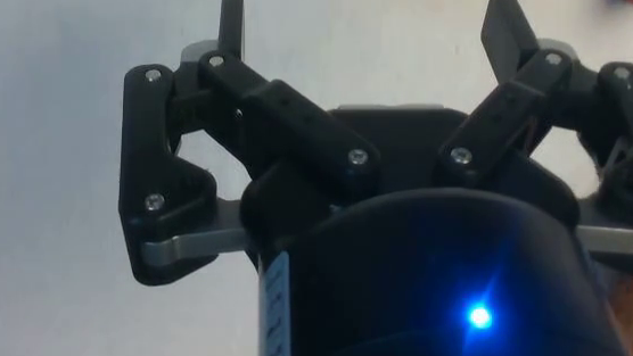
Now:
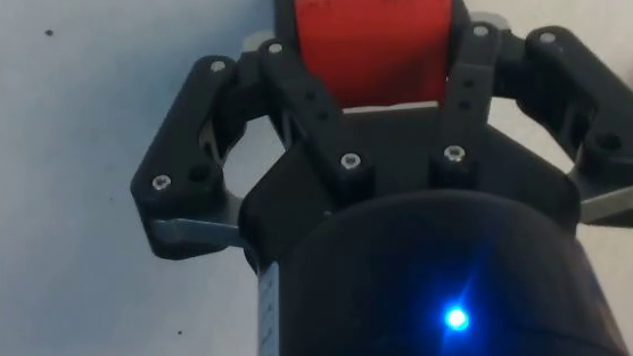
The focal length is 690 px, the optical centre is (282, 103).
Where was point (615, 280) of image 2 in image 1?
[562, 171]
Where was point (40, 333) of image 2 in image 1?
[90, 151]
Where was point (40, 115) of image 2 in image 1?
out of view
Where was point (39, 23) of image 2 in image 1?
out of view
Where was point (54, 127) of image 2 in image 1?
out of view
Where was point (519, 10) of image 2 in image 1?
out of view
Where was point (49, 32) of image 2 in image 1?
out of view
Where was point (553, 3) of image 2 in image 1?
out of view
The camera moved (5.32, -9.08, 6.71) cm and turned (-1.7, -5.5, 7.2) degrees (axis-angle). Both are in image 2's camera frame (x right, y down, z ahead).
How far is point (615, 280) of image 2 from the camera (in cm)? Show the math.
Same point in image 1: (562, 171)
Lens distortion: small
Without the rotation = (562, 171) rotated by (1.7, 5.5, -7.2) degrees = (647, 112)
Shift in y = 112 - 280 = -168 px
Pixels from centre = 112 - 103 = 9 px
Depth = (focal length · move down - pixels from centre · move ahead) / shift = (690 · (-9.08) - 9 · 6.71) / (-168) = (-6265.2 - 60.39) / (-168) = -6325.59 / (-168) = 37.7 cm
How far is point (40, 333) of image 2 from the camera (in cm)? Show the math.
Same point in image 1: (90, 151)
Lens distortion: small
Without the rotation = (90, 151) rotated by (1.7, 5.5, -7.2) degrees = (166, 149)
Shift in y = 149 - 333 = -184 px
Pixels from centre = 149 - 103 = 46 px
Depth = (focal length · move down - pixels from centre · move ahead) / shift = (690 · (-9.08) - 46 · 6.71) / (-184) = (-6265.2 - 308.66) / (-184) = -6573.86 / (-184) = 35.7 cm
